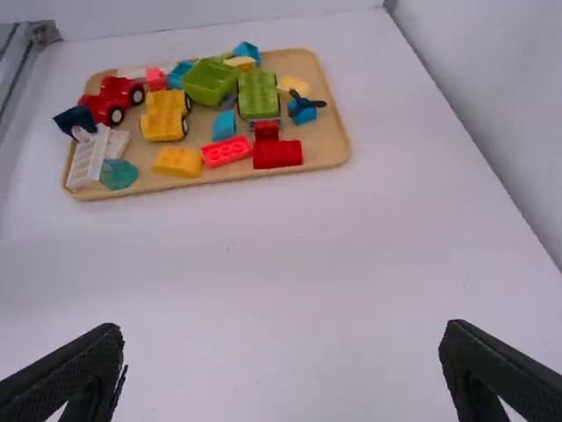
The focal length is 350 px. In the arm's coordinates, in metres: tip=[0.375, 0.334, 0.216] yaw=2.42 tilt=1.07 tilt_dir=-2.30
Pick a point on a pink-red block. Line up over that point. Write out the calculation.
Pink-red block: at (231, 149)
Spot straight below the gripper: (284, 420)
Gap right in the image ≈ -0.068 m
Gap up in the image ≈ 0.312 m
Image right, in the arm's axes = (cos(yaw), sin(yaw)) = (cos(2.42), sin(2.42)) = (-0.751, 0.661)
Image up, in the arm's axes = (-sin(yaw), cos(yaw)) = (-0.661, -0.751)
Move = gap right * image right + gap up * image up = -0.068 * (-0.751, 0.661) + 0.312 * (-0.661, -0.751) = (-0.155, -0.279) m
Target = tip + move = (0.375, 0.334) + (-0.155, -0.279) = (0.220, 0.055) m
Length of the move = sqrt((-0.155)^2 + (-0.279)^2) = 0.319 m
Lined up to begin with (within 0.02 m)? 0.319 >= 0.02, so no
